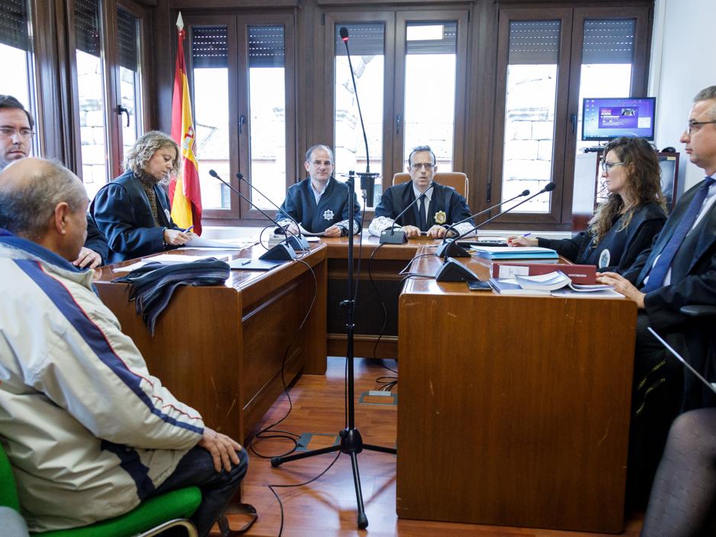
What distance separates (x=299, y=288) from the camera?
2.93 metres

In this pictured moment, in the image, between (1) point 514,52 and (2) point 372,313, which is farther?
(1) point 514,52

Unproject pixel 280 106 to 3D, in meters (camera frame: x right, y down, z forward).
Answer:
(-0.66, -1.37, 4.89)

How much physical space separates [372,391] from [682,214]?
1609 millimetres

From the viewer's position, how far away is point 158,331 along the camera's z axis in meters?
1.74

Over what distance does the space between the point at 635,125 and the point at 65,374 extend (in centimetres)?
440

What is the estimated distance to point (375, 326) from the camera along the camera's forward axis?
3261mm

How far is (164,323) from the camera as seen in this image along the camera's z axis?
1.73 m

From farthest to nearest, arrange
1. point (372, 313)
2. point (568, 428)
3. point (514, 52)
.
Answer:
point (514, 52), point (372, 313), point (568, 428)

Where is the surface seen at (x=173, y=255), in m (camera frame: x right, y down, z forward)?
(-0.72, -0.05, 2.25)

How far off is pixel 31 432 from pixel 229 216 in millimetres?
4177

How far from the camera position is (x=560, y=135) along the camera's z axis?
4.60 m

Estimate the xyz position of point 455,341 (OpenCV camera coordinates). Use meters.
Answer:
(0.28, 0.21, 1.62)

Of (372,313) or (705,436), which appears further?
(372,313)

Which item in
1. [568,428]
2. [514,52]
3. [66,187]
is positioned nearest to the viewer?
[66,187]

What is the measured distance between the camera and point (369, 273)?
3167 millimetres

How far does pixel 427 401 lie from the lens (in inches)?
64.9

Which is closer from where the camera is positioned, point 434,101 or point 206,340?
point 206,340

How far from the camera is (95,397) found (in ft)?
3.29

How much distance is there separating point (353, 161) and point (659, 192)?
2921 mm

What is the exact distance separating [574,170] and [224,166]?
2.91 meters

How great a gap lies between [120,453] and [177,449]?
0.38 feet

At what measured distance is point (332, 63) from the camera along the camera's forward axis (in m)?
4.75
